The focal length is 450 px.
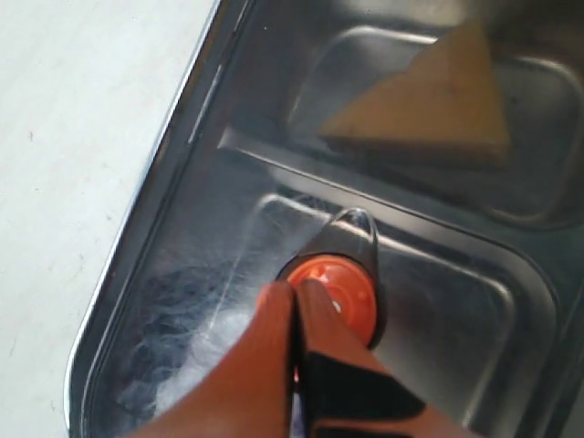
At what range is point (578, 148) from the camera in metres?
0.162

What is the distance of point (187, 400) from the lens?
0.068 metres

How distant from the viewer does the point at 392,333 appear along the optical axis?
0.576 ft

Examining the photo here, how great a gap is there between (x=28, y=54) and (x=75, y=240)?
131 mm

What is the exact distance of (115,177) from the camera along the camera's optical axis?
9.69 inches

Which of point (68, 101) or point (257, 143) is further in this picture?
point (68, 101)

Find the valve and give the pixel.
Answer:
[351,284]

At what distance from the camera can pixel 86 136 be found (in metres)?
0.259

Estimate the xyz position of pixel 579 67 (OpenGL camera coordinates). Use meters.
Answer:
(0.106, 0.048, -0.166)

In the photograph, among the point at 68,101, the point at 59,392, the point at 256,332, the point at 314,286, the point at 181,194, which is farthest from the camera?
the point at 68,101

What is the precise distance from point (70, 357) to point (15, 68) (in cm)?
18.7

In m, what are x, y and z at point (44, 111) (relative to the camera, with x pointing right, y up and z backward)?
(-0.150, 0.053, -0.276)

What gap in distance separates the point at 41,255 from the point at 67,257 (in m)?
0.020

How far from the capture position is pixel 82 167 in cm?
25.7

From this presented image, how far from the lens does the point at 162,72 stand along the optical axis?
0.243 meters

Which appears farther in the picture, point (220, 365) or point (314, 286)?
point (314, 286)

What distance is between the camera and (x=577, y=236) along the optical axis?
0.518 feet

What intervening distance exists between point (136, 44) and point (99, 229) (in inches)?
4.13
